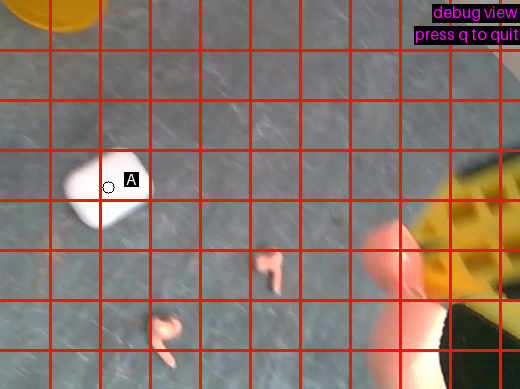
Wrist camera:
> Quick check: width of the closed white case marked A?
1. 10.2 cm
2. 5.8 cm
2.
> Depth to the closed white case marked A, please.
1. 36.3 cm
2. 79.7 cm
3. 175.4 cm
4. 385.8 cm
1.
